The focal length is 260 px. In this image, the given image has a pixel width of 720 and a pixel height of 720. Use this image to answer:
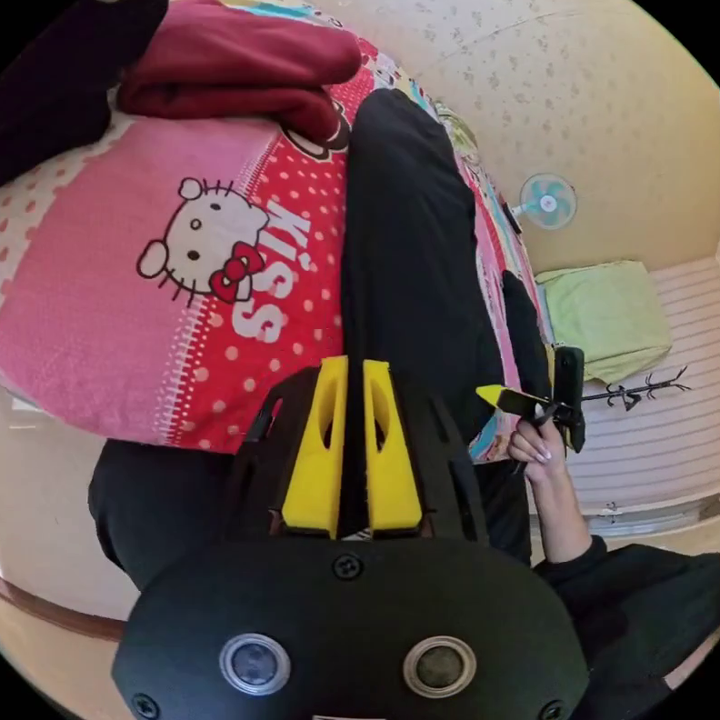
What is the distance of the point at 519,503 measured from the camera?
46.7cm

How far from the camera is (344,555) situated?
0.153 feet

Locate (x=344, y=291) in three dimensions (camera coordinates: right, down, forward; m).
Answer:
(-0.013, -0.055, 0.201)

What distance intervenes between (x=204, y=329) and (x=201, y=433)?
57 mm

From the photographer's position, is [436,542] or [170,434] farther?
[170,434]

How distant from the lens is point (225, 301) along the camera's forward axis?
0.132 metres

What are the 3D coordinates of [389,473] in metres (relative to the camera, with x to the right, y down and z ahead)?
(0.009, 0.034, 0.072)

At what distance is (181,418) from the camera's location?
0.115 meters

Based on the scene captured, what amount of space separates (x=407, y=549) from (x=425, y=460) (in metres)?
0.031

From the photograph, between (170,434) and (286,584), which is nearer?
(286,584)

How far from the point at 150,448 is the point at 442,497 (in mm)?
149

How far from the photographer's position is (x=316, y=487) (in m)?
0.067

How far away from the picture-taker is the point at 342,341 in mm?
192

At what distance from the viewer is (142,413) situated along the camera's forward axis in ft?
0.330

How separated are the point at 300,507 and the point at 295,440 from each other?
24 millimetres

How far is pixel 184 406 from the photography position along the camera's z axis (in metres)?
0.116

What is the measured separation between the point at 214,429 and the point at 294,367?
6.2cm

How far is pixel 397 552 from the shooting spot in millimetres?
47

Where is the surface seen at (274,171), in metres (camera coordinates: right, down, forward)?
(-0.070, -0.156, 0.171)

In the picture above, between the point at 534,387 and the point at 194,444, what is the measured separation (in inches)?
30.15
